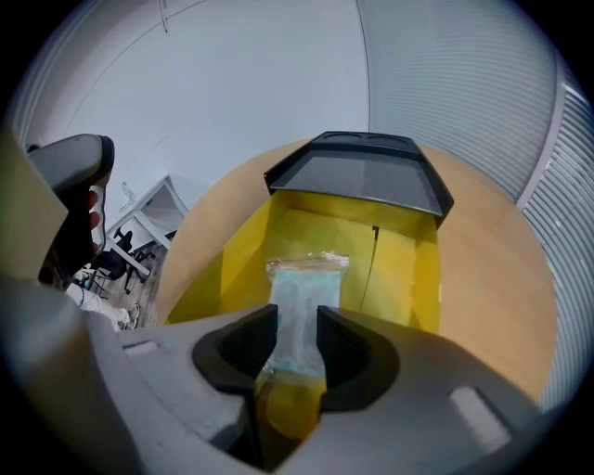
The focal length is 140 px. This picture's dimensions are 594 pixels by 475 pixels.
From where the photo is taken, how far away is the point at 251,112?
0.884 m

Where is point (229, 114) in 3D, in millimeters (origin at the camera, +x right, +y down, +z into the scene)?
(-569, -1016, 869)

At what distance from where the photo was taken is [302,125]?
986 mm

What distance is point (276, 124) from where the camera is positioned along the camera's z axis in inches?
38.29

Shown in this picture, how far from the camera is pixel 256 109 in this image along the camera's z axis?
0.869 metres

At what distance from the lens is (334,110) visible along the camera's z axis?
0.899 meters

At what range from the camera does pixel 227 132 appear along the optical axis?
3.180 ft

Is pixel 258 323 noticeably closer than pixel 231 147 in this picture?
Yes

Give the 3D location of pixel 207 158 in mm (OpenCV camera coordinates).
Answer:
(-781, -680, 984)

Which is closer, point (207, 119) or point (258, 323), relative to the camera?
point (258, 323)

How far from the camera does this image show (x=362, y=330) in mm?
63

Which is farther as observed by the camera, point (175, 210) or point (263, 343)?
point (175, 210)

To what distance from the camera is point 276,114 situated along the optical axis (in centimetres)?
91.5

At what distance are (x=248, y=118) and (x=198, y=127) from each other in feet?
1.339

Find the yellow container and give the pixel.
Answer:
[236, 256]

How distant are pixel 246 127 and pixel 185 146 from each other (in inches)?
20.58

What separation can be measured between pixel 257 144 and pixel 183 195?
78.0 centimetres

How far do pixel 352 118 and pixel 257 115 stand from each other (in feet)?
2.566
